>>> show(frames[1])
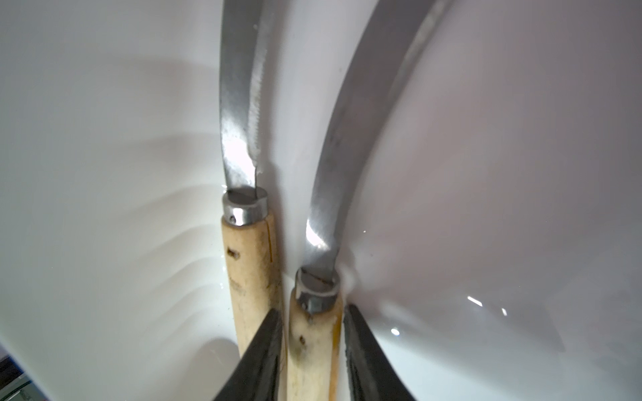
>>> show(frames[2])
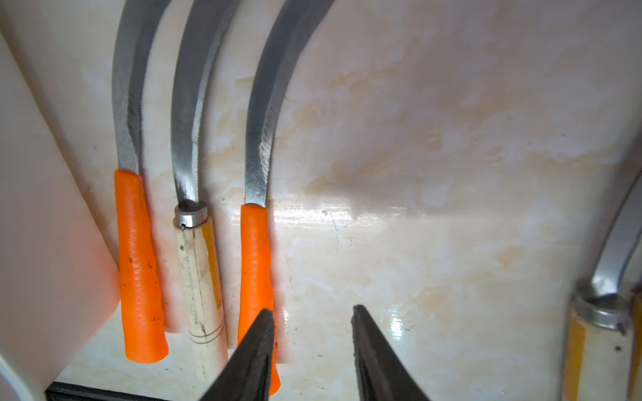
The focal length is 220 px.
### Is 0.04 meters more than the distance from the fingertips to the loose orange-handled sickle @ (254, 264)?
no

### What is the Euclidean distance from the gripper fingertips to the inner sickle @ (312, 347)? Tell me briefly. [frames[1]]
About 0.012 meters.

